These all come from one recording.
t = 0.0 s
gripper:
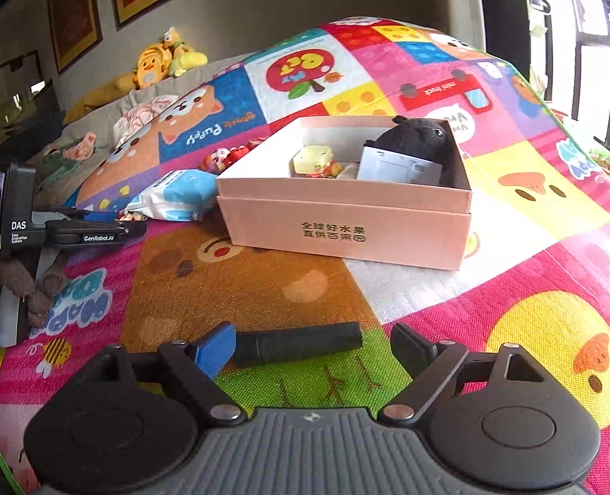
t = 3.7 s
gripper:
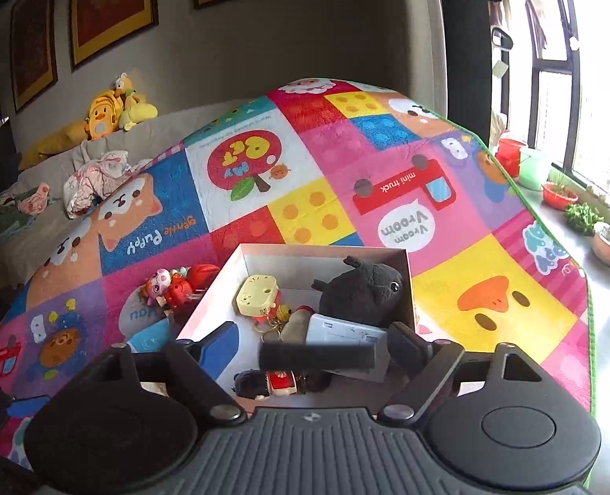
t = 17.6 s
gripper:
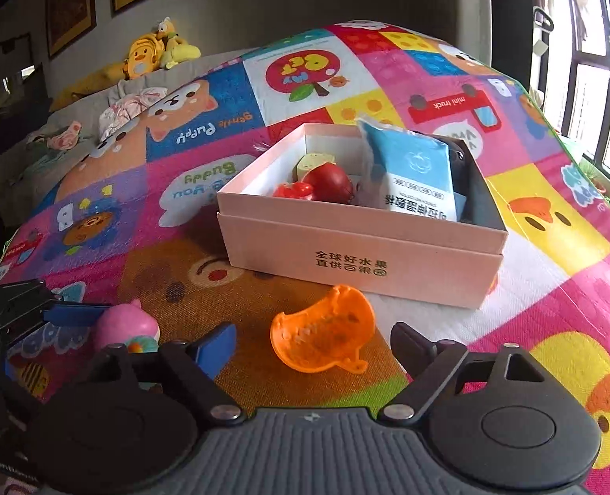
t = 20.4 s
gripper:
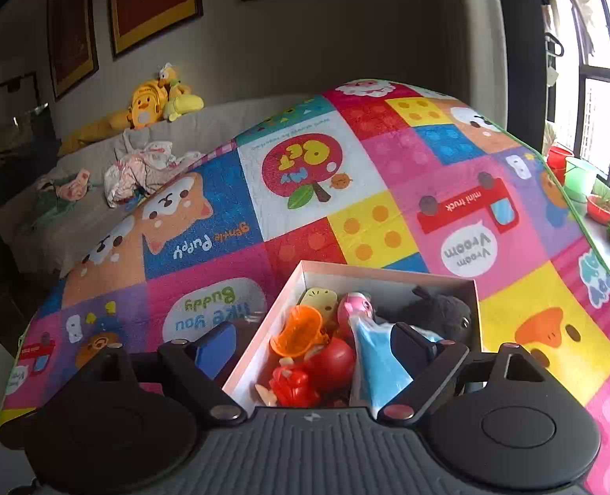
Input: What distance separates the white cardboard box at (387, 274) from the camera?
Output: About 306 millimetres from the camera.
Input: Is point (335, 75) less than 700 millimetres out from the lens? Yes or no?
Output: no
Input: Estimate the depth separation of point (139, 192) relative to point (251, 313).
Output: The gap is 700 millimetres.
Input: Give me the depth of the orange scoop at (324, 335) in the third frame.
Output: 162 millimetres.
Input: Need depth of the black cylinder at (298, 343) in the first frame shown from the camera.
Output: 161 millimetres or so.
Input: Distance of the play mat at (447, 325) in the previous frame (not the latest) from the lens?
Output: The depth is 182 millimetres.
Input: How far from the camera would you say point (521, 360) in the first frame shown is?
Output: Around 69 millimetres.
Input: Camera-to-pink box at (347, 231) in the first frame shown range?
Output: I'd say 220 millimetres.
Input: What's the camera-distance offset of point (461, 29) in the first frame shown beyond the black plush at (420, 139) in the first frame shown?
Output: The gap is 249 millimetres.
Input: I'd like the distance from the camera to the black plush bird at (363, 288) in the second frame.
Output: About 261 millimetres.
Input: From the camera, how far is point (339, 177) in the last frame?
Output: About 438 millimetres from the camera.
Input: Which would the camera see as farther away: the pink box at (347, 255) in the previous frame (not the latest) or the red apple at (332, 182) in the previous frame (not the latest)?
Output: The red apple, it's more distant.
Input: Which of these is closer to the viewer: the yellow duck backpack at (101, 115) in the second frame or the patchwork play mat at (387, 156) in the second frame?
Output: Pretty sure it's the patchwork play mat.
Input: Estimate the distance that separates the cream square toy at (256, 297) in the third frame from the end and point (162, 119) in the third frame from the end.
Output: That's roughly 1153 millimetres.
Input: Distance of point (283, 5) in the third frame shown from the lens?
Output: It's roughly 982 millimetres from the lens.
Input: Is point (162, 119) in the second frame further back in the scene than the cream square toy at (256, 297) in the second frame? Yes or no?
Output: yes
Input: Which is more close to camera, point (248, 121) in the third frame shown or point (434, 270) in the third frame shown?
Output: The nearer one is point (434, 270) in the third frame shown.
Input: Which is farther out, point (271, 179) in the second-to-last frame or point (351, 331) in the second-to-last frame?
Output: It's point (271, 179) in the second-to-last frame.
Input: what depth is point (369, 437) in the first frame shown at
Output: That's 47 millimetres.
